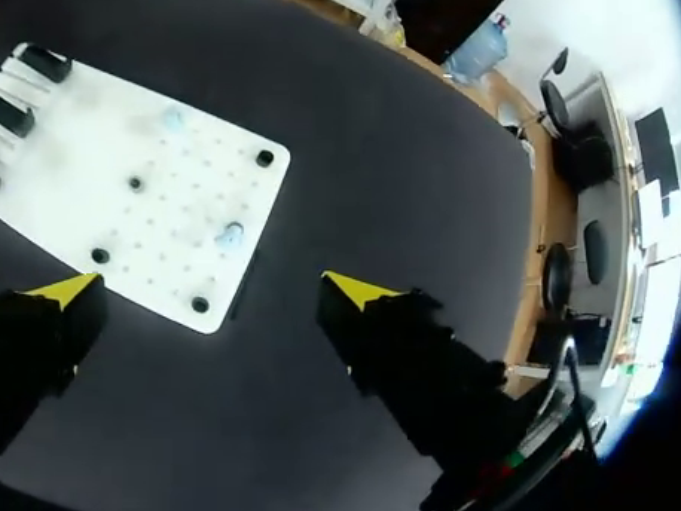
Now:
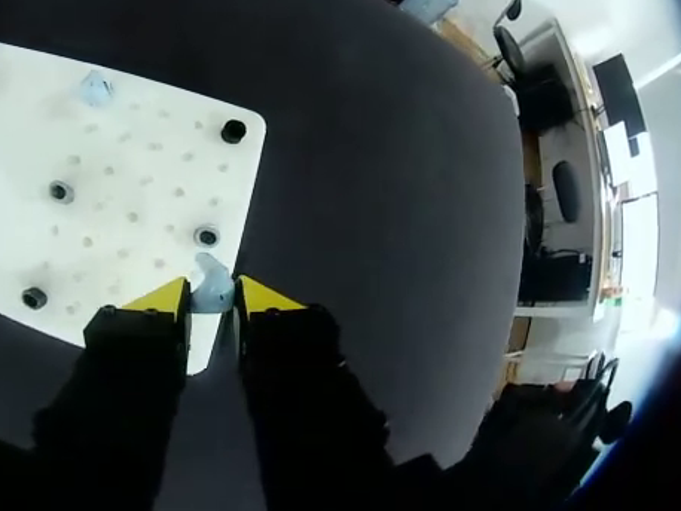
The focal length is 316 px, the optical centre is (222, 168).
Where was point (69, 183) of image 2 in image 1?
[143, 178]
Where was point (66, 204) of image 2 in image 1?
[138, 192]
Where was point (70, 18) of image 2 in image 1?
[153, 59]
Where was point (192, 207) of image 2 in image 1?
[228, 208]
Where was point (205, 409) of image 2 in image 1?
[210, 367]
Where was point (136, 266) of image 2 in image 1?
[181, 243]
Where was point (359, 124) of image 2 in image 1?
[367, 163]
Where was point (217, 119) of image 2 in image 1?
[255, 149]
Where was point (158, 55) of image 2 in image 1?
[217, 97]
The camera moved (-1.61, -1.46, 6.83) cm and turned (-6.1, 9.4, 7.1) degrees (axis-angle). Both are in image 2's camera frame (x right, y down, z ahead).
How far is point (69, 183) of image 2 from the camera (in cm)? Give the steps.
Match in image 1: (143, 178)
Lens distortion: too large to triangulate
Estimated depth ≈ 15.8 cm
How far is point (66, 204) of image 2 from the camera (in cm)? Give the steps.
Match in image 1: (138, 192)
Lens distortion: too large to triangulate
Estimated depth ≈ 15.4 cm
